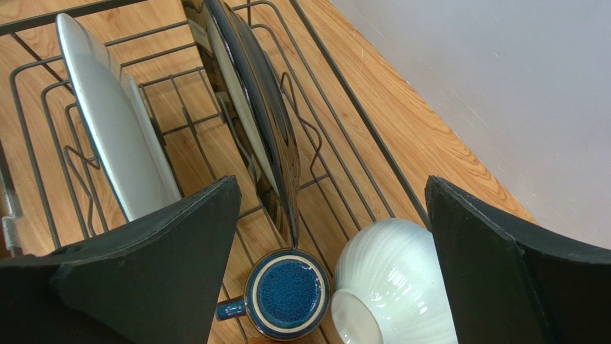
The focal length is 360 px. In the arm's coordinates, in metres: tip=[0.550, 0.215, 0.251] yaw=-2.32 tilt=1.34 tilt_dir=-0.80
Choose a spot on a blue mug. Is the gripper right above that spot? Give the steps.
Blue mug: at (284, 300)
Where the gripper would land: (285, 259)
Offset right in the image ~ -0.008 m
Offset up in the image ~ -0.040 m
Image right, in the arm's axes = (cos(yaw), sin(yaw)) = (cos(-2.32), sin(-2.32)) = (-0.681, -0.732)
Image up, in the arm's axes = (-sin(yaw), cos(yaw)) = (0.732, -0.681)
Move = offset right * image right + offset up * image up = -0.008 * (-0.681, -0.732) + (-0.040) * (0.732, -0.681) = (-0.024, 0.033) m
Goal = tip + move = (0.550, 0.215) + (-0.024, 0.033) = (0.526, 0.248) m
Distance to move = sqrt((-0.024)**2 + 0.033**2) = 0.041 m
Lined up (within 0.02 m)? 0.041 >= 0.02, so no
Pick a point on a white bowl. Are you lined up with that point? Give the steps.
White bowl: at (391, 310)
Where the gripper would land: (285, 259)
Offset right in the image ~ 0.061 m
Offset up in the image ~ -0.047 m
Image right, in the arm's axes = (cos(yaw), sin(yaw)) = (cos(-2.32), sin(-2.32)) = (-0.681, -0.732)
Image up, in the arm's axes = (-sin(yaw), cos(yaw)) = (0.732, -0.681)
Move = offset right * image right + offset up * image up = 0.061 * (-0.681, -0.732) + (-0.047) * (0.732, -0.681) = (-0.076, -0.013) m
Goal = tip + move = (0.550, 0.215) + (-0.076, -0.013) = (0.474, 0.202) m
Distance to move = sqrt((-0.076)**2 + (-0.013)**2) = 0.077 m
Lined up (within 0.02 m)? 0.077 >= 0.02, so no
